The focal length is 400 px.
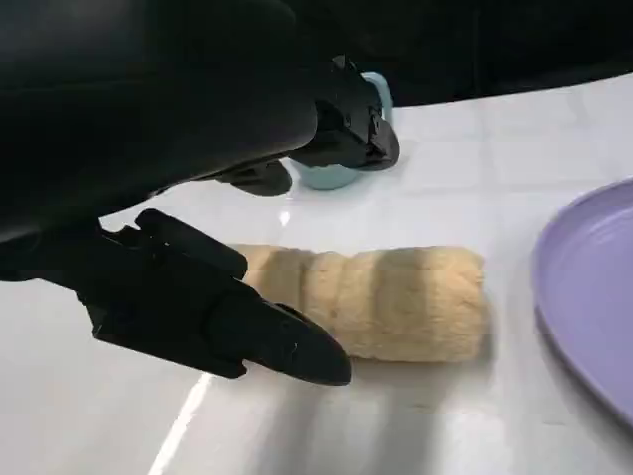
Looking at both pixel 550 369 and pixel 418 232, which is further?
pixel 418 232

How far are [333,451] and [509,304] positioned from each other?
0.13 meters

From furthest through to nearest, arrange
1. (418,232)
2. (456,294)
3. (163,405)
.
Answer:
(418,232)
(163,405)
(456,294)

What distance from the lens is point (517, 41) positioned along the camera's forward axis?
25.16 inches

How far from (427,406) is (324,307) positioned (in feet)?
0.24

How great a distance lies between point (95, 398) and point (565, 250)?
0.32 m

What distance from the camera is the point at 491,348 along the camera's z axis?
21.2cm

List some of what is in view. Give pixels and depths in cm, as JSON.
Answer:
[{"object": "towel", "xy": [388, 303], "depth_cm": 19.4}, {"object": "plate", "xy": [598, 288], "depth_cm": 21.3}]

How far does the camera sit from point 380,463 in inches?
7.23

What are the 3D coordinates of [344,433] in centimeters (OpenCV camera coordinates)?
(1.4, 10.1, 20.0)

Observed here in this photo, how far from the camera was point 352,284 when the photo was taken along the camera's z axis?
20.5 cm

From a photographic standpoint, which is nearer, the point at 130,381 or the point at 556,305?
the point at 556,305

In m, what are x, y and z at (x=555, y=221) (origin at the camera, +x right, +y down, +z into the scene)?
(0.146, -0.010, 0.236)

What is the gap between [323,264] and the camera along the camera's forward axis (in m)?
0.22

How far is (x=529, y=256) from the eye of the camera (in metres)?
0.25

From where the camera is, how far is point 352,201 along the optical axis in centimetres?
35.7

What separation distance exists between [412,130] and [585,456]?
0.34m

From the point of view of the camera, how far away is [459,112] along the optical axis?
43.2cm
